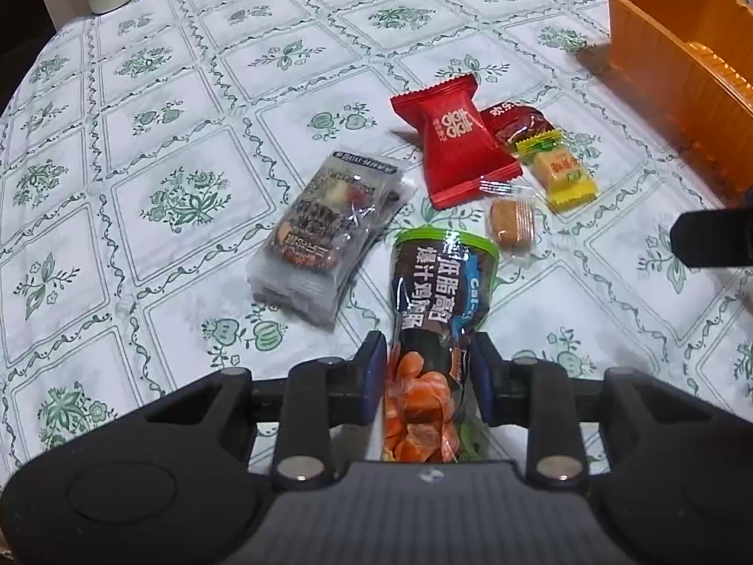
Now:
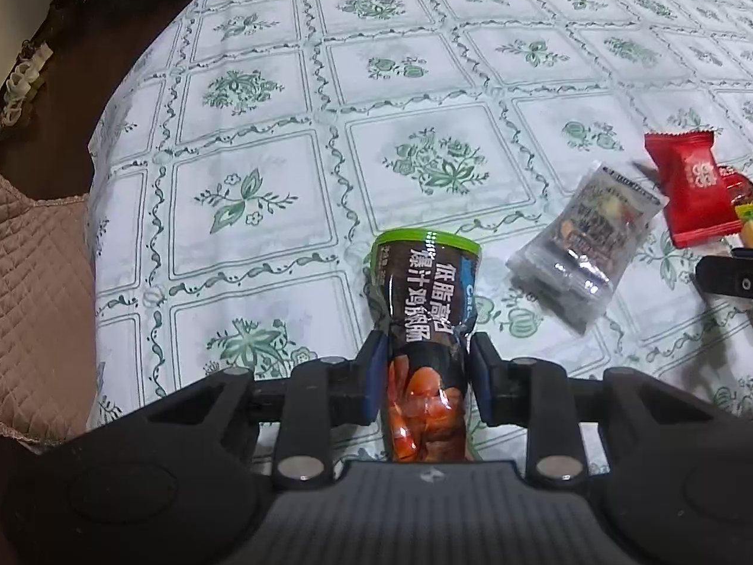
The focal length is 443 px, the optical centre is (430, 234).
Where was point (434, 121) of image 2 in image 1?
[183, 159]
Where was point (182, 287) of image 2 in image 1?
[15, 371]
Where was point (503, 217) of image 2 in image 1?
[243, 235]
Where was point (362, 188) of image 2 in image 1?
[125, 245]
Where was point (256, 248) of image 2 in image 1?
[55, 323]
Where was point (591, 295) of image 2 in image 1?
[315, 293]
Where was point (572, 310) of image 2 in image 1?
[310, 311]
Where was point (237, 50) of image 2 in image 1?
[36, 143]
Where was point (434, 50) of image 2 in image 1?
[191, 87]
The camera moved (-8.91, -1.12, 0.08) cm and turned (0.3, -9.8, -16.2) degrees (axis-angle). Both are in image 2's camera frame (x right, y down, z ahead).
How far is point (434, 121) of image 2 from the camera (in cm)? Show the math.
In image 1: (183, 159)
Lens distortion: too large to triangulate
Depth ≈ 24.8 cm
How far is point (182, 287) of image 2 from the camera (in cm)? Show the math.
In image 1: (15, 371)
Lens distortion: too large to triangulate
Depth ≈ 18.1 cm
